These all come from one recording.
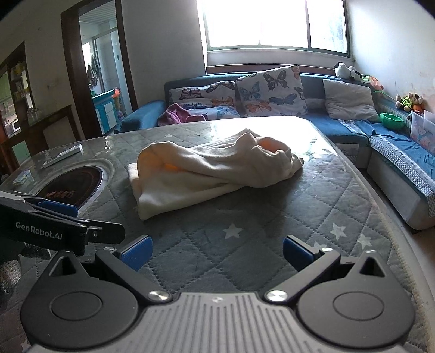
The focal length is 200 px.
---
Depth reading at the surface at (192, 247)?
0.224 m
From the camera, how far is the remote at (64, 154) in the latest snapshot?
0.503 m
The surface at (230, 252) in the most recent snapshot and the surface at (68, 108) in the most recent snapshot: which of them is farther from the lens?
the surface at (68, 108) in the most recent snapshot
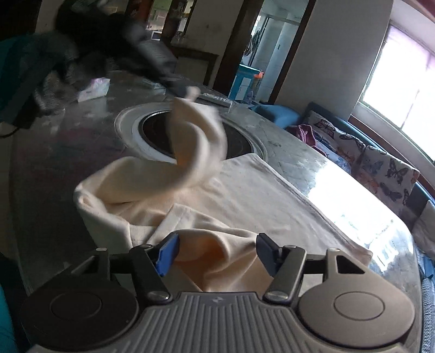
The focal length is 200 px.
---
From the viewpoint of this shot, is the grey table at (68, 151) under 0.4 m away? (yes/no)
yes
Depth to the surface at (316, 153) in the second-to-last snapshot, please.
0.373 m
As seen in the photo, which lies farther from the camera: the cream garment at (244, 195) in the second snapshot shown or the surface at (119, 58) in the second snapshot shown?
the cream garment at (244, 195) in the second snapshot shown
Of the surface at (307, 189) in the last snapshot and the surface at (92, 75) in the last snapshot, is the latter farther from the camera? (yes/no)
no
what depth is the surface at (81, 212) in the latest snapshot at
0.126 m
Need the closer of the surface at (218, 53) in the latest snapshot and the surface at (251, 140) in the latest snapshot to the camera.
the surface at (251, 140) in the latest snapshot
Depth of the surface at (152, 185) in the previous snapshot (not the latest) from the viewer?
0.280 m
